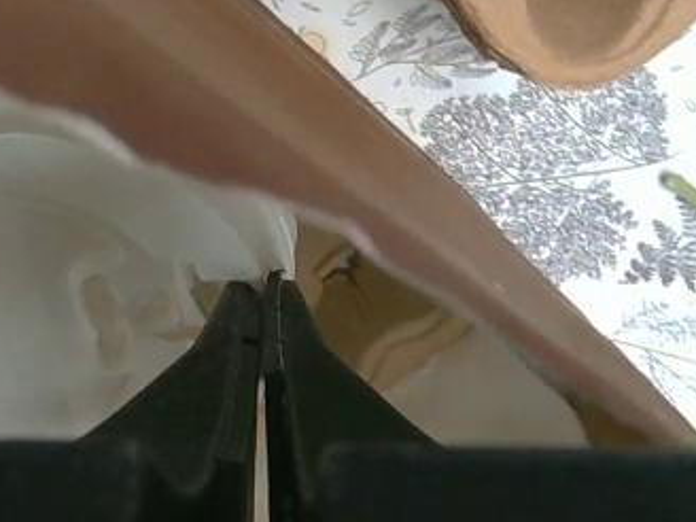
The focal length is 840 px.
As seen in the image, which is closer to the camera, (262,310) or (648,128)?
(262,310)

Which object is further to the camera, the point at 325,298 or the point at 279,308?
the point at 325,298

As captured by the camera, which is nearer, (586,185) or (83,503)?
(83,503)

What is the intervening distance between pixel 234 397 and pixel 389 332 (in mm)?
224

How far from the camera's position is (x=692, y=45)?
1.110 feet

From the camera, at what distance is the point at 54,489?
33mm

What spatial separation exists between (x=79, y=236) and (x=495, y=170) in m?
0.241

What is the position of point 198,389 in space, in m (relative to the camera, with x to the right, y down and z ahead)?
(-0.017, 0.014, 0.094)

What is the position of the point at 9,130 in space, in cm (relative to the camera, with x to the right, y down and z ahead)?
(-5.1, -1.9, 12.0)

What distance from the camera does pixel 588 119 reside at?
1.125 ft

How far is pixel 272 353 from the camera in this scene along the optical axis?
109 millimetres

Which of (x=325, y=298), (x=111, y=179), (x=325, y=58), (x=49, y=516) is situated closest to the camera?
(x=49, y=516)

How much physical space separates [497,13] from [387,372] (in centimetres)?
13.3

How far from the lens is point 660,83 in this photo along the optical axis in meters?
0.343

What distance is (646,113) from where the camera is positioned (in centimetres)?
34.8

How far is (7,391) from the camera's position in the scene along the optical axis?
13.6 cm

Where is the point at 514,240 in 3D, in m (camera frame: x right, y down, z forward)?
(0.070, -0.009, 0.361)

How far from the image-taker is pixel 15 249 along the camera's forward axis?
0.413 feet

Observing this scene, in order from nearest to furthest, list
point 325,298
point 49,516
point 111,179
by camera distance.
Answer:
point 49,516, point 111,179, point 325,298

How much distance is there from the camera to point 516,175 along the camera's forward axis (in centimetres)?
34.7

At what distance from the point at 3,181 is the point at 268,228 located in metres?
0.042

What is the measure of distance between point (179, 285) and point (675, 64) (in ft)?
0.897

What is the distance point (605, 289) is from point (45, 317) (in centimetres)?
30.1
